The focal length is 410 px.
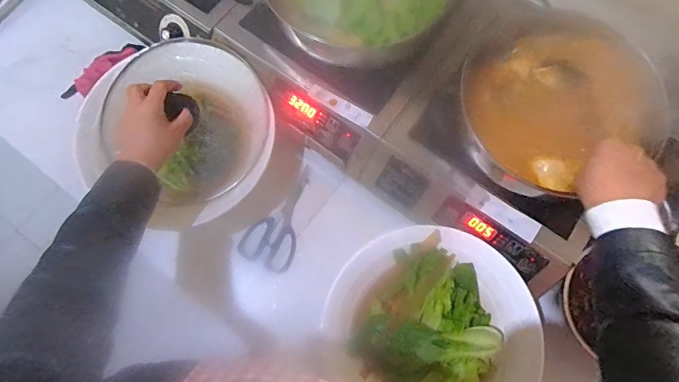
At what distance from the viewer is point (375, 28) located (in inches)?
23.96

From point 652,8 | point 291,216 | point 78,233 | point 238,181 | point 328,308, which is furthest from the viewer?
point 652,8

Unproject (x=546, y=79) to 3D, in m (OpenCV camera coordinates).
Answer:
(0.303, -0.162, 0.602)

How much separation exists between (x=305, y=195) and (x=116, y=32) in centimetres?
59.8

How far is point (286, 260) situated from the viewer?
67.4 centimetres

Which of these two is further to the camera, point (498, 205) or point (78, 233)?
point (498, 205)

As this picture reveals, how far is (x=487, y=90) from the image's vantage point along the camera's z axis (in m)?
0.614

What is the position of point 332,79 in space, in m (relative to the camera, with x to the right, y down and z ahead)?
(-0.012, -0.190, 0.705)

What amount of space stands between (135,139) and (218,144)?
5.59 inches

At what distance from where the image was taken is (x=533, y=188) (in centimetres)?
56.8

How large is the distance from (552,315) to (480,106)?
0.361 metres

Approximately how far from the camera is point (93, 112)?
65.3 cm

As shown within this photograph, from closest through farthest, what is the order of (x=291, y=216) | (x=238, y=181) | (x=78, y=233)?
(x=78, y=233), (x=238, y=181), (x=291, y=216)

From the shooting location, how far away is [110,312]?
471mm

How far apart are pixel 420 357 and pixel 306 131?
0.386 m

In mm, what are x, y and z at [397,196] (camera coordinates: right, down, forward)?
(93, 9, 667)

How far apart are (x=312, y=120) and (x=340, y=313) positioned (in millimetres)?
302

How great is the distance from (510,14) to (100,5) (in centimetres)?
72.5

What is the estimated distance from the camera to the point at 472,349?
0.568m

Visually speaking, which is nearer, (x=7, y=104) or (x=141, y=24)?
(x=141, y=24)

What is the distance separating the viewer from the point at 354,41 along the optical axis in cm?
61.7

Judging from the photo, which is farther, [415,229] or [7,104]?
[7,104]

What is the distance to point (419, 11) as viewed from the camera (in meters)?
0.594
